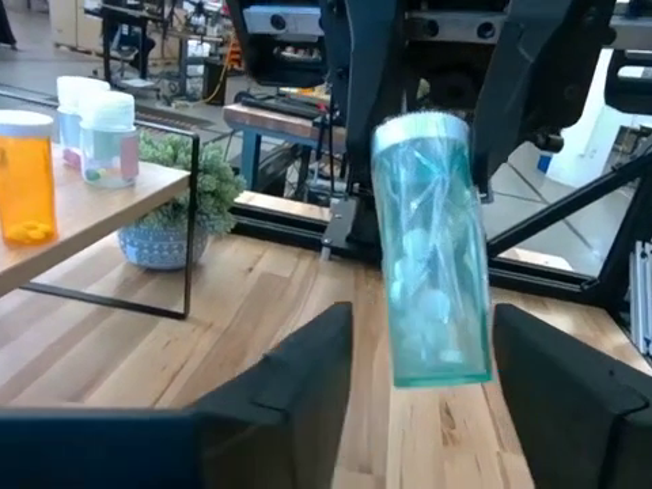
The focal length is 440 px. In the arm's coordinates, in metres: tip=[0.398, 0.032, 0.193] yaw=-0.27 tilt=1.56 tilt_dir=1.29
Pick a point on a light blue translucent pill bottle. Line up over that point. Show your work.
Light blue translucent pill bottle: pixel (428, 251)
Going straight down, the gripper lands at: (432, 325)
Gap right in the image ~ -0.005 m
Gap up in the image ~ 0.001 m
Image right, in the arm's axes = (cos(yaw), sin(yaw)) = (cos(-0.27), sin(-0.27)) = (0.964, -0.267)
Image up, in the arm's axes = (-sin(yaw), cos(yaw)) = (0.267, 0.964)
Move = gap right * image right + gap up * image up = -0.005 * (0.964, -0.267) + 0.001 * (0.267, 0.964) = (-0.005, 0.002) m
Target = tip + move = (0.398, 0.032) + (-0.005, 0.002) = (0.393, 0.034) m
Distance to move = sqrt((-0.005)**2 + 0.002**2) = 0.005 m
Lined up before the move (within 0.02 m)? 0.005 < 0.02, so yes
